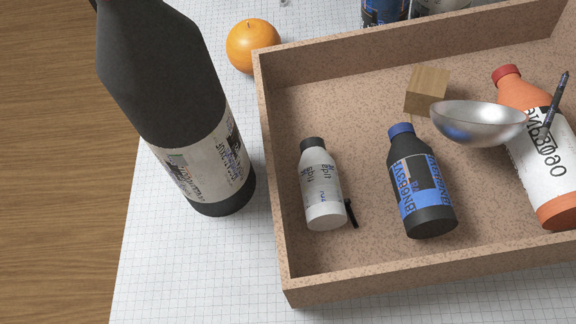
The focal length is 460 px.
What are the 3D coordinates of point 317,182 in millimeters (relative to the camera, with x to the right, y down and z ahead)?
(32, 22, 497)

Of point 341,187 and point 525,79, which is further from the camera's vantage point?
point 525,79

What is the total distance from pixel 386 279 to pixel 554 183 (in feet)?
0.625

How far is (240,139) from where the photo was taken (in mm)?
481

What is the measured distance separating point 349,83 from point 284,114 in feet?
0.321

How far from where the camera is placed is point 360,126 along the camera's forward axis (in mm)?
578

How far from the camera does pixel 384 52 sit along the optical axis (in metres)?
0.592

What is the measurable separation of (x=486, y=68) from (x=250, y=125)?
31.7cm

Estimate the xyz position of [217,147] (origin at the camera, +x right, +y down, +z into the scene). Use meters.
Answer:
(-0.067, -0.014, 0.434)

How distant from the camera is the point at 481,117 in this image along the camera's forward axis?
0.518m

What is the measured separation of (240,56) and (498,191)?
0.353 m

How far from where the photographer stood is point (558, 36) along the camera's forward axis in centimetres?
59.1

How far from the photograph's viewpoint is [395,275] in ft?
1.392

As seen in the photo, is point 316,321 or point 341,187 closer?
point 316,321

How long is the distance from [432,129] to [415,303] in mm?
213

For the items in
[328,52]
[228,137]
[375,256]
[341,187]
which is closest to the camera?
[228,137]

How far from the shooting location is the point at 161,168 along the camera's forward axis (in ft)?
1.926

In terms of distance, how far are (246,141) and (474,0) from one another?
392 mm

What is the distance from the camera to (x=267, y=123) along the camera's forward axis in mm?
509

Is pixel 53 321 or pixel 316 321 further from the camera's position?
pixel 53 321

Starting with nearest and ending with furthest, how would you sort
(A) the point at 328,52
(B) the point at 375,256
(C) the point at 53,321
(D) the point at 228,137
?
(D) the point at 228,137 → (B) the point at 375,256 → (A) the point at 328,52 → (C) the point at 53,321

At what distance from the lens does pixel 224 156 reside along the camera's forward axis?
0.451 meters

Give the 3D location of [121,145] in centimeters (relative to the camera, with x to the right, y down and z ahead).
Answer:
(-62.5, -6.2, 172.9)
